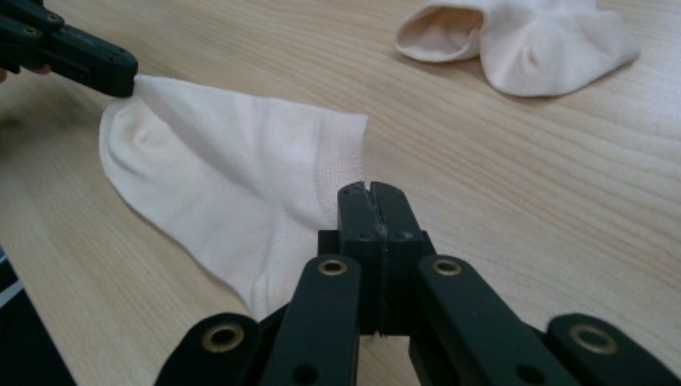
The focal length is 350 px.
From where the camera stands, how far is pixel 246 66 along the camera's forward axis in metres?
0.24

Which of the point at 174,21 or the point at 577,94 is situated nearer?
the point at 577,94

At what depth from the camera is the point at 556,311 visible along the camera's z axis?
0.410 feet

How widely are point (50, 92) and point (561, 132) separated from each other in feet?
1.14

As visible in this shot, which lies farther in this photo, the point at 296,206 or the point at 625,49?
the point at 625,49

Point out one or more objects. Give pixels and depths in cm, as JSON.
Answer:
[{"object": "sock", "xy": [217, 185], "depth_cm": 17.2}]

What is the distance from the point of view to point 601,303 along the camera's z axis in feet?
0.41

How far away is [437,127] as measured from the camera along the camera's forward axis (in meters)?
0.18

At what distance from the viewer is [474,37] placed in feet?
0.60

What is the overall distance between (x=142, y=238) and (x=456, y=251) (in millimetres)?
152

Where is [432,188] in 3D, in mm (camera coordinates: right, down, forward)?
(43, -2, 161)

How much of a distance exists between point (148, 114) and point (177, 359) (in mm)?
188

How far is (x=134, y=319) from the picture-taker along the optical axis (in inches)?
6.05

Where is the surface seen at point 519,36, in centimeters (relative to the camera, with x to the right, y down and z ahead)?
(9.6, -8.4, 18.6)

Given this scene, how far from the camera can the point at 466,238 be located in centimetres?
14.5

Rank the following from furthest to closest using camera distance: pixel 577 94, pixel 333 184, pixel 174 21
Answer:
pixel 174 21 → pixel 577 94 → pixel 333 184

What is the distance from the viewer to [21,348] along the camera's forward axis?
0.516 ft

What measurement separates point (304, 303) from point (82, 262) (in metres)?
0.17
